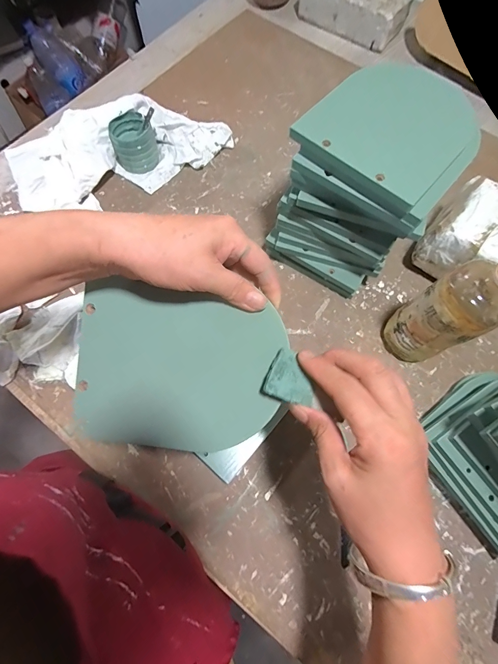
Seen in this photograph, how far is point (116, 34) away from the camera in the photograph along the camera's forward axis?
4.233 ft

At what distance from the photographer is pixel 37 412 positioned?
0.431m

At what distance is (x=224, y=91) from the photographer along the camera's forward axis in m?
0.632

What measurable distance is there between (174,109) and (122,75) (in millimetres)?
153

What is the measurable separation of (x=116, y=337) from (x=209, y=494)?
234mm

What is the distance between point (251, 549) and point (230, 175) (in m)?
0.549

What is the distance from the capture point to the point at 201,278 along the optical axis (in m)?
0.227

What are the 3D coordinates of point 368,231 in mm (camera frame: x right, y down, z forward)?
(143, -120, 400)

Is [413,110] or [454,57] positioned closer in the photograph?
[413,110]

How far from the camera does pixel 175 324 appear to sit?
0.265 metres

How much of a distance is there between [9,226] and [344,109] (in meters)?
0.332

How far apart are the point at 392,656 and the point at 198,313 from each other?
246 millimetres

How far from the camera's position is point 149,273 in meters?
0.219

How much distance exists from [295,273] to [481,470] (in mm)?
330

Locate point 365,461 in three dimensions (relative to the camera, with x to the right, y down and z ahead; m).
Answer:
(0.068, 0.075, 0.194)

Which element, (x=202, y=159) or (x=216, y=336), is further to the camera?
(x=202, y=159)

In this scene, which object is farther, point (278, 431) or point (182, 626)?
point (278, 431)

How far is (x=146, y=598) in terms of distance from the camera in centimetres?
20.6

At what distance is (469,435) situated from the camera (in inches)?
13.81

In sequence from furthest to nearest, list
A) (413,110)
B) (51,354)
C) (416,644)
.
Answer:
(51,354) > (413,110) > (416,644)

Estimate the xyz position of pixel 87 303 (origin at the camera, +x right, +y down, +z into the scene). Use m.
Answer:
(-0.134, -0.024, 0.278)

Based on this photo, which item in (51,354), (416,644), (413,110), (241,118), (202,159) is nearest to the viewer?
(416,644)

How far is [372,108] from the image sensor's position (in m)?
0.354
